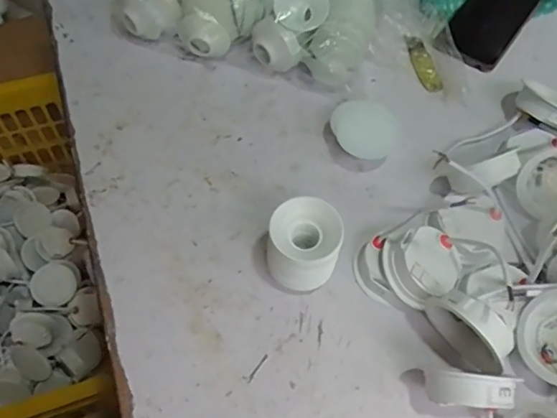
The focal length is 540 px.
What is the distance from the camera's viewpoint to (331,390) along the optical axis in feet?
1.390

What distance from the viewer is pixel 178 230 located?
0.498m

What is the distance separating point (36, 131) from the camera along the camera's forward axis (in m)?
1.087

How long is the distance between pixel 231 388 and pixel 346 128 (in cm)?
26.6

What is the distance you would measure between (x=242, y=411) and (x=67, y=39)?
0.453 meters

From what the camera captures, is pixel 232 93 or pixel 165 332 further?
pixel 232 93

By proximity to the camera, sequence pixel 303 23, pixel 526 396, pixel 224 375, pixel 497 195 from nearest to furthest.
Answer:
pixel 526 396 < pixel 224 375 < pixel 497 195 < pixel 303 23

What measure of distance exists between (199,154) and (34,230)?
2.050ft

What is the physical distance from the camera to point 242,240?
491 mm

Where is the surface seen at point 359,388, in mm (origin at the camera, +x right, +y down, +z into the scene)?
(63, 141, 425)

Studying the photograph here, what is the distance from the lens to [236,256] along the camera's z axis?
1.581 feet

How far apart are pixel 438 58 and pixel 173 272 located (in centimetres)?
37.6

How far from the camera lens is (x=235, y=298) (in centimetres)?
46.2

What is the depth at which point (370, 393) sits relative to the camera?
42.3cm

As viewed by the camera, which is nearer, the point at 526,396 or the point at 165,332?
the point at 526,396

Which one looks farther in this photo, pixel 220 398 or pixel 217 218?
pixel 217 218

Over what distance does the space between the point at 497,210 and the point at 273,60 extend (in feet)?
0.871

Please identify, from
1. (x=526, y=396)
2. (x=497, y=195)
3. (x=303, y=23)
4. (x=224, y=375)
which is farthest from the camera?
(x=303, y=23)

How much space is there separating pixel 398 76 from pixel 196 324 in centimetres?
34.9

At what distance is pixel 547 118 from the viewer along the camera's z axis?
536 millimetres

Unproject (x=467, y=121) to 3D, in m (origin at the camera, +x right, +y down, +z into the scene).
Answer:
(0.200, -0.093, 0.572)

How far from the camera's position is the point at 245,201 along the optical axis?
1.690 feet

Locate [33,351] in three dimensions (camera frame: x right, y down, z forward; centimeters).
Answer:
(-39.9, 23.2, 88.2)
